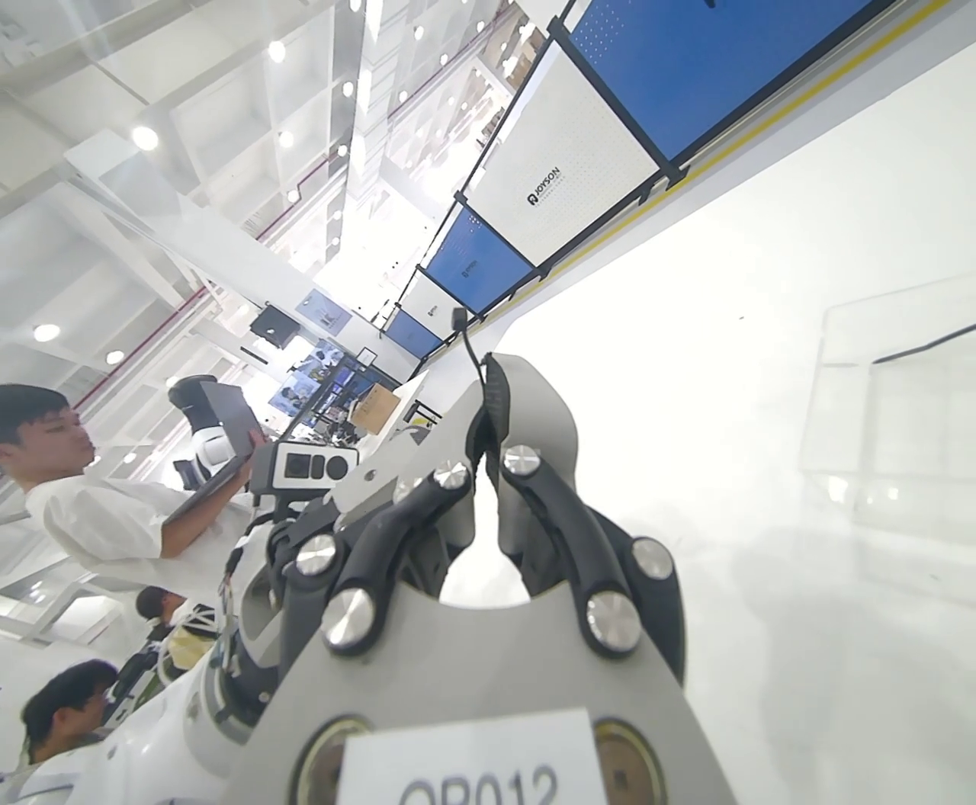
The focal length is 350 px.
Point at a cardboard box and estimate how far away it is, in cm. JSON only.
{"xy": [374, 409], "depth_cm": 172.0}
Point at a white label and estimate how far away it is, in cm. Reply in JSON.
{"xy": [540, 758], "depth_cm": 4.4}
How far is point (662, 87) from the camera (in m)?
1.78
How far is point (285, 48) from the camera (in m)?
3.87
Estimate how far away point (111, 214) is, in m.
3.30
